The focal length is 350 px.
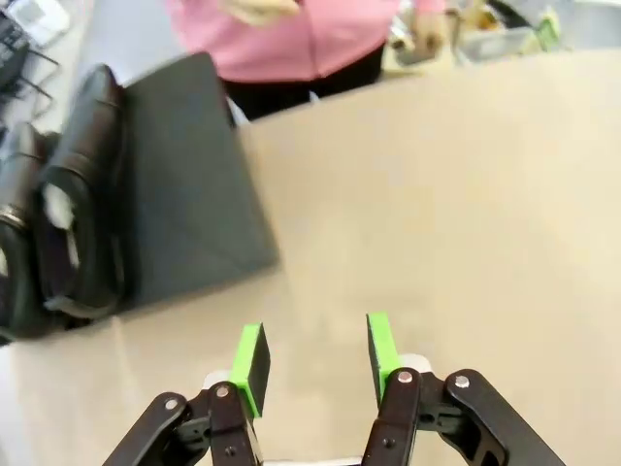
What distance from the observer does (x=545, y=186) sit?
1.185 feet

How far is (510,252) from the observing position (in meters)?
0.348

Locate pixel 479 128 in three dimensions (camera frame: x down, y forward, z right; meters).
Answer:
(-0.137, 0.394, 0.210)

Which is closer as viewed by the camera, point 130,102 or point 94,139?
point 94,139

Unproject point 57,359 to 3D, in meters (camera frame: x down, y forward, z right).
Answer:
(0.170, 0.381, -0.357)

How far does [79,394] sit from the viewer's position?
364 mm

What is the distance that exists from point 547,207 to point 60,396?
2.236 ft

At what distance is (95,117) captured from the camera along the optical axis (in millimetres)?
290

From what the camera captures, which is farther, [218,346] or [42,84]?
[42,84]

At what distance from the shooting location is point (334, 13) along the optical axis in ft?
1.474

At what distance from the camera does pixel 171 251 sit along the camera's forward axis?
1.065 ft

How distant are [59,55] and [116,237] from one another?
2.962 meters

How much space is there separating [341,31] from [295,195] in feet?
0.959

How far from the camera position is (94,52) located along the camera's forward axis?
6.456 ft

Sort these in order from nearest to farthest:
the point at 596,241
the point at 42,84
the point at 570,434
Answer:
1. the point at 570,434
2. the point at 596,241
3. the point at 42,84

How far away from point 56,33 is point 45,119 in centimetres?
114.9

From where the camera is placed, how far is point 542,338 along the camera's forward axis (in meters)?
0.317

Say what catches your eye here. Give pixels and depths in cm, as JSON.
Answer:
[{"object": "stand", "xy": [184, 184], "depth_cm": 32.7}]
